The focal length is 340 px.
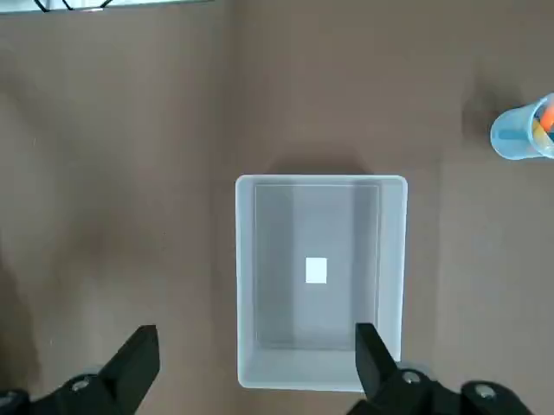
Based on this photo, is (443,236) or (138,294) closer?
(443,236)

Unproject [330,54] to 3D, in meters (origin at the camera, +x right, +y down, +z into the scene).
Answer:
(0.086, -0.255, 0.549)

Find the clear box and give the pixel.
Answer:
(329, 320)

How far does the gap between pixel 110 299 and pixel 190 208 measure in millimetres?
228

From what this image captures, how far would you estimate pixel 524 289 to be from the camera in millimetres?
563

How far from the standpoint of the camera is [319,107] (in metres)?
0.558

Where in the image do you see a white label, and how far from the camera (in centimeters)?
[316, 270], 58.2 centimeters

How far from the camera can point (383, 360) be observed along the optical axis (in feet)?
0.355

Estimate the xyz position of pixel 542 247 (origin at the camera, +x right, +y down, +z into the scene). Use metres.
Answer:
(0.441, 0.065, 0.555)

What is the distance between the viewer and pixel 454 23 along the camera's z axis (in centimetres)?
53.3

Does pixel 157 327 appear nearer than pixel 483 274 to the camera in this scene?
No

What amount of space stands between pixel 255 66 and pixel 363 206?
0.975ft

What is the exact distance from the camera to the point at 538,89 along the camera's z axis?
53.4 cm

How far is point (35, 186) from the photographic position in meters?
0.599

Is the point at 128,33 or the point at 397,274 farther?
the point at 128,33

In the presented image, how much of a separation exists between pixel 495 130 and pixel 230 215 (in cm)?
45.6

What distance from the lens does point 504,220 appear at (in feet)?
1.821

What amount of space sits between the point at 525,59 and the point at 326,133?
33.5cm

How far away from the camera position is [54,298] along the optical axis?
24.24 inches
